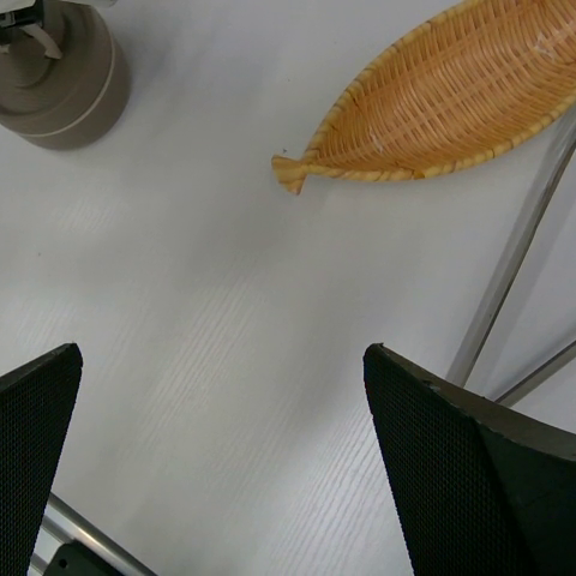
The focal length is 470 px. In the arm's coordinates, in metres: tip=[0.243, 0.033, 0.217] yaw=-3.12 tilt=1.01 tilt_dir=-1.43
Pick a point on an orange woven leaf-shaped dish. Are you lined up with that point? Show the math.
Orange woven leaf-shaped dish: pixel (490, 71)
Where the gripper would land, going straight down: (271, 354)
Error right in the image ≈ 0.156 m
Error up in the image ≈ 0.199 m
Image right, in the arm's axes = (cos(yaw), sin(yaw)) = (cos(-3.12), sin(-3.12)) = (-1.000, -0.022)
Image up, in the arm's axes = (-sin(yaw), cos(yaw)) = (0.022, -1.000)
Move = error right * image right + error up * image up = 0.156 * (-1.000, -0.022) + 0.199 * (0.022, -1.000) = (-0.152, -0.202) m
Goal = tip + move = (0.243, 0.033) + (-0.152, -0.202) = (0.091, -0.169) m
Length of the move = sqrt((-0.152)^2 + (-0.202)^2) = 0.253 m
Lined up (within 0.02 m)? 0.253 >= 0.02, so no
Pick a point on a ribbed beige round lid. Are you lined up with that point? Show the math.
Ribbed beige round lid: pixel (60, 102)
Where the gripper would land, going straight down: (271, 354)
Error right in the image ≈ -0.150 m
Error up in the image ≈ 0.183 m
Image right, in the arm's axes = (cos(yaw), sin(yaw)) = (cos(-3.12), sin(-3.12)) = (-1.000, -0.022)
Image up, in the arm's axes = (-sin(yaw), cos(yaw)) = (0.022, -1.000)
Move = error right * image right + error up * image up = -0.150 * (-1.000, -0.022) + 0.183 * (0.022, -1.000) = (0.154, -0.180) m
Goal = tip + move = (0.243, 0.033) + (0.154, -0.180) = (0.397, -0.147) m
Length of the move = sqrt(0.154^2 + (-0.180)^2) = 0.237 m
Lined up (within 0.02 m)? 0.237 >= 0.02, so no
